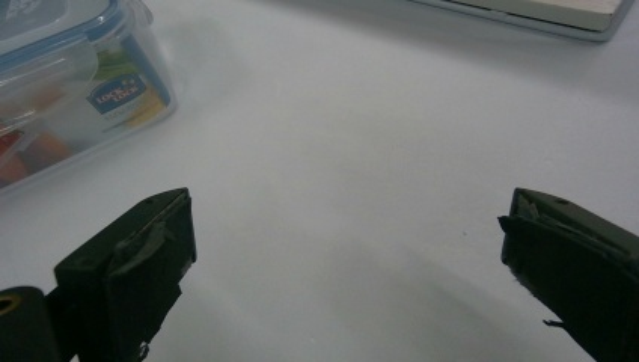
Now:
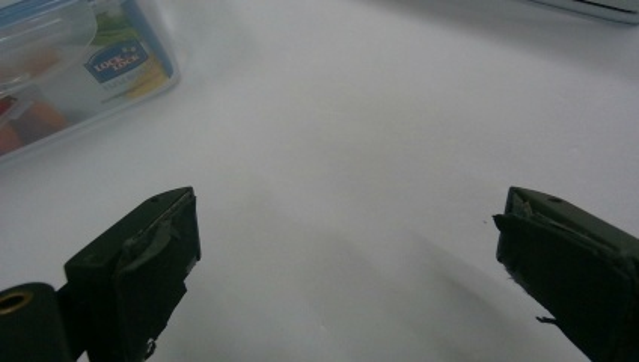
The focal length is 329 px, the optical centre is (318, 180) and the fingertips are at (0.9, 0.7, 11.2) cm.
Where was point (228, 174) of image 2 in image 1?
[226, 190]
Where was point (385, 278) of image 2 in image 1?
[376, 288]
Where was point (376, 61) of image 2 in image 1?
[362, 83]
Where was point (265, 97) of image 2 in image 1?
[258, 120]
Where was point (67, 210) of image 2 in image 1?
[69, 234]
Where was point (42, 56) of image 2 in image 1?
[48, 92]
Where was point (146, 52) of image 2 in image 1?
[145, 83]
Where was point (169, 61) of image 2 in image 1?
[166, 90]
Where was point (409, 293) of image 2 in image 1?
[399, 302]
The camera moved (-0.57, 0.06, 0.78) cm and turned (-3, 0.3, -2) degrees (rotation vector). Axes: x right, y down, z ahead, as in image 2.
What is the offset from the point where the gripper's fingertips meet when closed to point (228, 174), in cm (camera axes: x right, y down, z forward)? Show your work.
Same point in image 1: (226, 190)
Lens distortion: small
Corrected for the turn = (226, 190) rotated by (3, -0.3, 2) degrees = (224, 170)
Parallax in x = 224 - 228 = -4 px, too small to triangulate
Estimated depth ≈ 16.1 cm
Right of the camera = (x - centre x) * depth / focal length = (228 - 318) * 16.1 / 329 = -4.4 cm
Down from the camera = (y - centre y) * depth / focal length = (174 - 180) * 16.1 / 329 = -0.3 cm
Offset = (right, down, depth) - fingertips = (-4.4, -0.3, 16.1) - (0.9, 0.7, 11.2) = (-5.3, -1.0, 4.9) cm
Between the fingers? no
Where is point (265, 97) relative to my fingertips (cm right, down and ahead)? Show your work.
Same point in image 1: (258, 120)
Lens distortion: small
Corrected for the turn = (258, 120) rotated by (3, -0.3, 2) degrees = (258, 100)
Parallax in x = 258 - 265 = -7 px, too small to triangulate
Estimated depth ≈ 18.6 cm
Right of the camera = (x - centre x) * depth / focal length = (265 - 318) * 18.6 / 329 = -3.0 cm
Down from the camera = (y - centre y) * depth / focal length = (97 - 180) * 18.6 / 329 = -4.7 cm
Offset = (right, down, depth) - fingertips = (-3.0, -4.7, 18.6) - (0.9, 0.7, 11.2) = (-3.9, -5.4, 7.4) cm
Between the fingers? no
